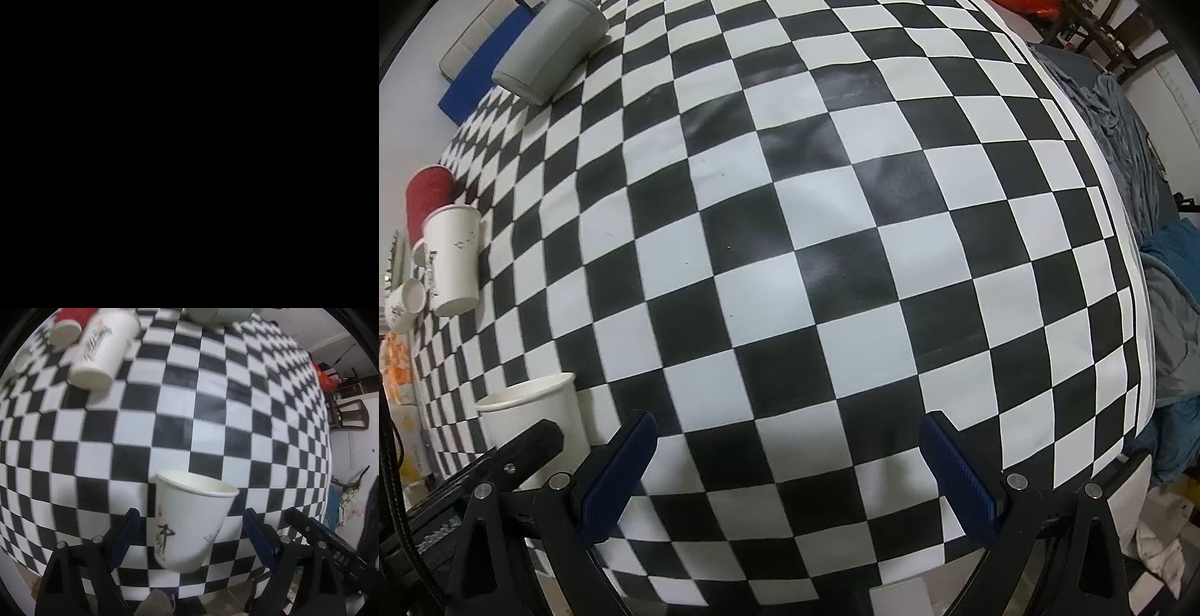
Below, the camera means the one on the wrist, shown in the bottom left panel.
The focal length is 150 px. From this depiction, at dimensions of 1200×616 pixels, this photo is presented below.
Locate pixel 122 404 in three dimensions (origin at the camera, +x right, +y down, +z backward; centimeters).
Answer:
(-9.0, -8.5, -16.5)

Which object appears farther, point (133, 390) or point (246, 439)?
point (246, 439)

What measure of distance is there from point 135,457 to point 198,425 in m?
0.094

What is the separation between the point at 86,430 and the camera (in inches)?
5.97

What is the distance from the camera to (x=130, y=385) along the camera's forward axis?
16.6 cm

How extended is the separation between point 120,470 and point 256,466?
0.208 m

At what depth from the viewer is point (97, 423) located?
157 millimetres

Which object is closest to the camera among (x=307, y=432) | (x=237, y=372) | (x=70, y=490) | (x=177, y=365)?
(x=70, y=490)

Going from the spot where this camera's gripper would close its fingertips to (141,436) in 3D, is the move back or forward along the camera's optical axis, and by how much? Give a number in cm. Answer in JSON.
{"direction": "forward", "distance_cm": 4.4}

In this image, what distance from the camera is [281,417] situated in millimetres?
248

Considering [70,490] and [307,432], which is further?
[307,432]

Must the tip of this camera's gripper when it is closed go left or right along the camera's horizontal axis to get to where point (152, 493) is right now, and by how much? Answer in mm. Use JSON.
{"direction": "left", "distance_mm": 48}

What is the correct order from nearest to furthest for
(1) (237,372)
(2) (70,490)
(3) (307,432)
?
(2) (70,490), (1) (237,372), (3) (307,432)

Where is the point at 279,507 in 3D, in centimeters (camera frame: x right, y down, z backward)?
(18.3, 7.9, -24.9)

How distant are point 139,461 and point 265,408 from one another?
0.240 meters

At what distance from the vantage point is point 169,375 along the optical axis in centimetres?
18.2

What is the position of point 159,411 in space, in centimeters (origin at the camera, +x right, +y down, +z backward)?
(-4.1, -7.6, -18.0)

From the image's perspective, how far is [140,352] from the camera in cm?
16.7

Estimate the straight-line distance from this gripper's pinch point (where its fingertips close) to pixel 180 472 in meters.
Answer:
0.065

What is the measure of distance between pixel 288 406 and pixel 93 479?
39.5 cm

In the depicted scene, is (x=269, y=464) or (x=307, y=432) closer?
(x=269, y=464)

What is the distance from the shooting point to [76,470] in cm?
14.9

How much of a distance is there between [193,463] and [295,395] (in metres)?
0.339

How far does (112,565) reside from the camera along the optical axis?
0.061 m

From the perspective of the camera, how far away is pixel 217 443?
0.205 metres

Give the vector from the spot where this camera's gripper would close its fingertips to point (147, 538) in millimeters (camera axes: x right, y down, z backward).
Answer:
(-58, 61, -47)

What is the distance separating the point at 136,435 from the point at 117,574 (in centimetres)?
21.3
